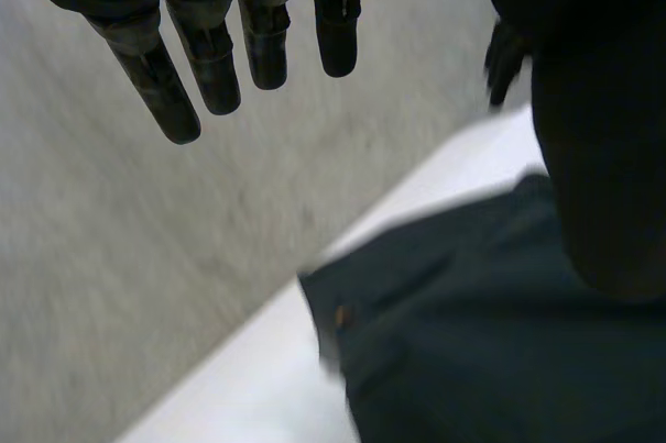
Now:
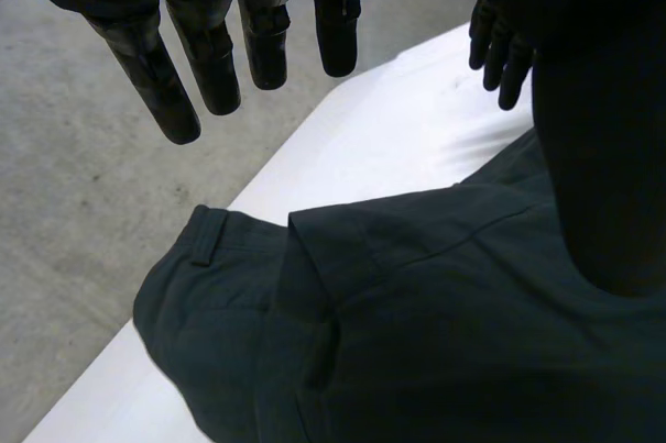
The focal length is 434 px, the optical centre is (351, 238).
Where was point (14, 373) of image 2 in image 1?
[157, 350]
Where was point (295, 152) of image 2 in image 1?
[413, 189]
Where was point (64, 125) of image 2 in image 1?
[224, 150]
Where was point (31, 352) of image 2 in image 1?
[171, 335]
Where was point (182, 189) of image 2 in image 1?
[308, 213]
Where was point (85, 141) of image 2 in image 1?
[238, 163]
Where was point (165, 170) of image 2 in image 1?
[296, 195]
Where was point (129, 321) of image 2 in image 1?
[248, 323]
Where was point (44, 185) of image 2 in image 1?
[202, 197]
